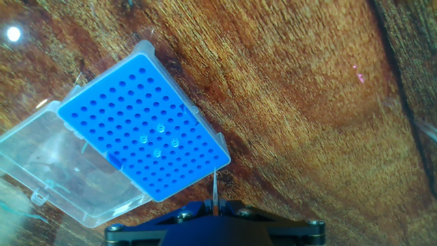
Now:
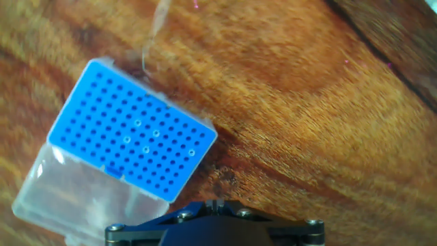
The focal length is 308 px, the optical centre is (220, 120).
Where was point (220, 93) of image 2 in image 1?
[250, 105]
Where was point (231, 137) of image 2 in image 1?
[243, 147]
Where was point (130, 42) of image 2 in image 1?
[174, 29]
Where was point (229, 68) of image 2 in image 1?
[268, 84]
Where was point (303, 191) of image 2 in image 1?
[286, 206]
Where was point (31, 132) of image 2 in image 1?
[34, 87]
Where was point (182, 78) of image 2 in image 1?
[217, 80]
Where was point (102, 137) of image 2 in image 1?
[118, 127]
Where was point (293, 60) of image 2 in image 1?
[331, 94]
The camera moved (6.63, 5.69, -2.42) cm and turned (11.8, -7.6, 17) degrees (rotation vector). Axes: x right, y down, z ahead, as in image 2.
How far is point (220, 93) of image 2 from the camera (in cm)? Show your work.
In image 1: (250, 105)
Lens distortion: small
Without the rotation = (250, 105) rotated by (-11.8, 7.6, -17) degrees = (296, 154)
Parallax in x = 296 − 220 = 76 px
Pixels from centre = 296 − 220 = 76 px
Depth = (focal length × move right − pixels from centre × move ahead) / parallax = (308 × 6.63 − 76 × (-2.42)) / 76 = (2042.04 − (-183.92)) / 76 = 2225.96 / 76 = 29.3 cm
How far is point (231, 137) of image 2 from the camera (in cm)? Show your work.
In image 1: (243, 147)
Lens distortion: small
Without the rotation = (243, 147) rotated by (-11.8, 7.6, -17) degrees = (303, 199)
Parallax in x = 303 − 231 = 72 px
Pixels from centre = 303 − 220 = 83 px
Depth = (focal length × move right − pixels from centre × move ahead) / parallax = (308 × 6.63 − 83 × (-2.42)) / 72 = (2042.04 − (-200.86)) / 72 = 2242.9 / 72 = 31.2 cm
